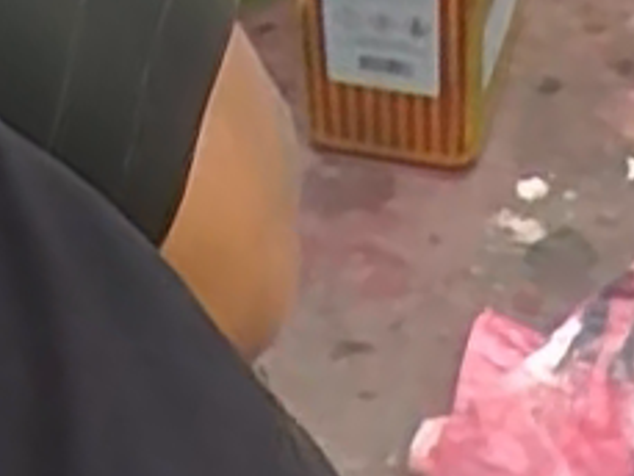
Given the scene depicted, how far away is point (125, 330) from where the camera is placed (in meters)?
0.238

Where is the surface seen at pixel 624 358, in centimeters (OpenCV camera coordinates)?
(15.1, 5.9, 78.0)

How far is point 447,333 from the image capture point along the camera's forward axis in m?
0.866

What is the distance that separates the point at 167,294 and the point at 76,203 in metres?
0.020

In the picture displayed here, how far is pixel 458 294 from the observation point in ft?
2.915

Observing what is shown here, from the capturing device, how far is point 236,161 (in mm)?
306

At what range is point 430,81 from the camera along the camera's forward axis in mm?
932

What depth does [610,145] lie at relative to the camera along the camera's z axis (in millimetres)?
963

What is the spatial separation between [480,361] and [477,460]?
85mm

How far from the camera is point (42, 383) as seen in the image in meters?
0.220

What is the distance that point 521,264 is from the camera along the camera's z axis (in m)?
0.904

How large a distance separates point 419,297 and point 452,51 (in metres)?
0.153

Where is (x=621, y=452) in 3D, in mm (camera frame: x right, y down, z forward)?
(146, 103, 759)

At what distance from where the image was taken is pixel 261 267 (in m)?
0.321

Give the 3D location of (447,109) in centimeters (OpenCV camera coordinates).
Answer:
(7.7, -7.6, 95.1)
